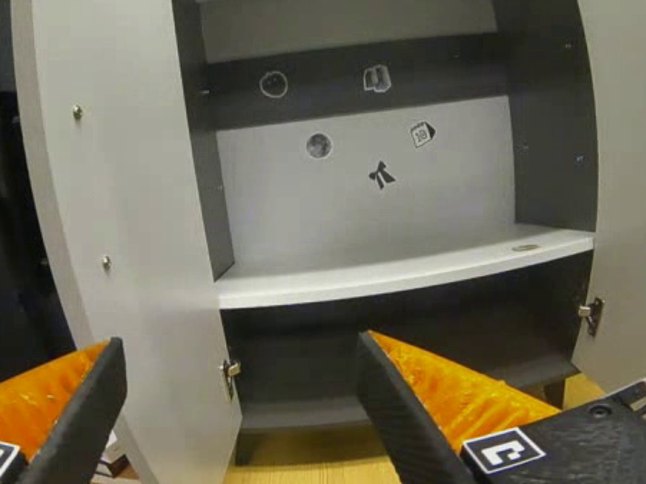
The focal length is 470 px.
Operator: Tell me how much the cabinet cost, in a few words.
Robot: Can't tell from the photo.
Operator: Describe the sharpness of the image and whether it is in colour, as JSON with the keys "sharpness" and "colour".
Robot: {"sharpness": "slightly soft", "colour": true}
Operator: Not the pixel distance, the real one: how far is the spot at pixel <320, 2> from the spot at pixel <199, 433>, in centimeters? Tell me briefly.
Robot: About 68.0 cm apart.
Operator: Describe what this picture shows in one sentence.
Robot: A gripper with black and orange fingers is in front of an open grey and white cabinet that has a few stickers on its back panel and a light shelf across the middle.
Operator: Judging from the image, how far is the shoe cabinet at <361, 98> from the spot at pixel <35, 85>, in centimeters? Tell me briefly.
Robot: Straight line: 57.7 cm.
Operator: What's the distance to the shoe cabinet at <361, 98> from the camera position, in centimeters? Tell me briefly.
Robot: Somewhere near 68.3 cm.
